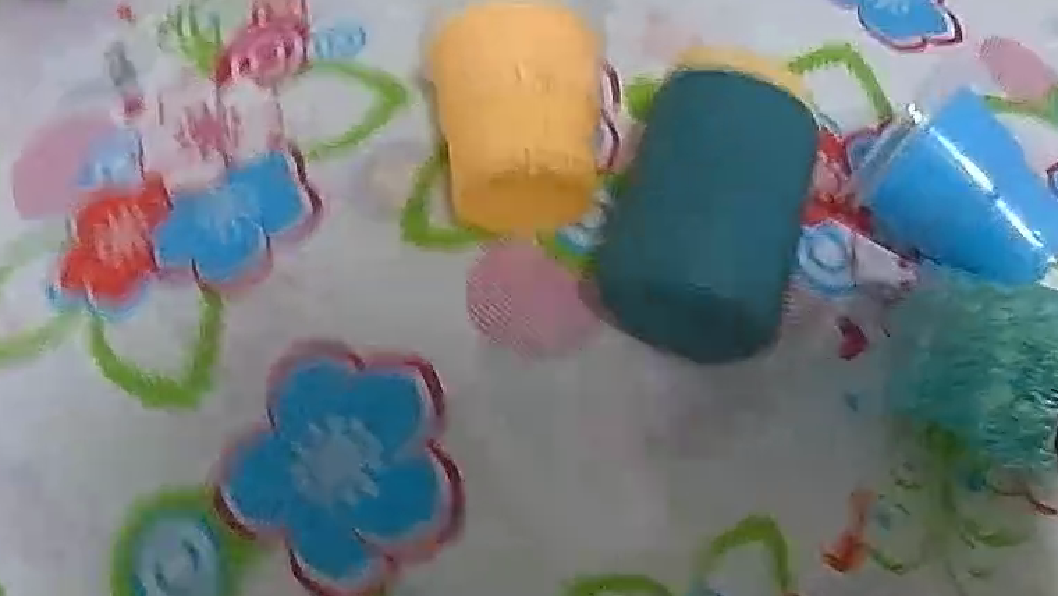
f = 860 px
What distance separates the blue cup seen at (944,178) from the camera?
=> Looks like 25.8 cm.
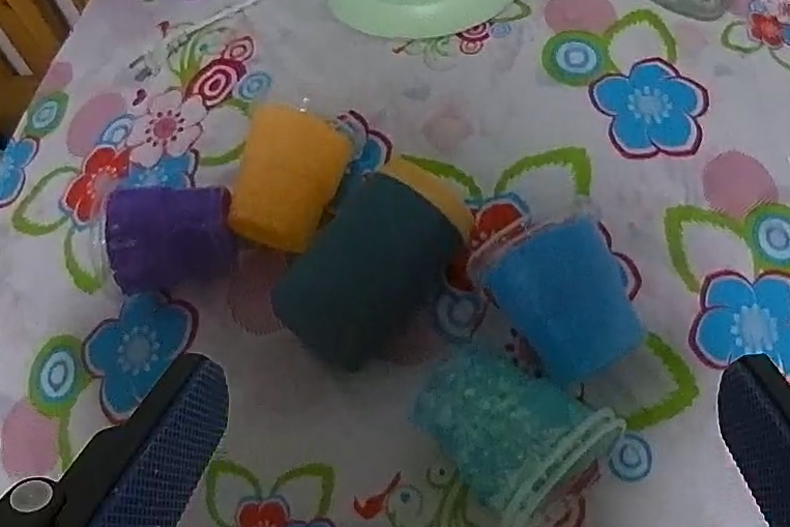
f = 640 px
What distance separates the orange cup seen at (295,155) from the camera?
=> Looks like 35.7 cm.
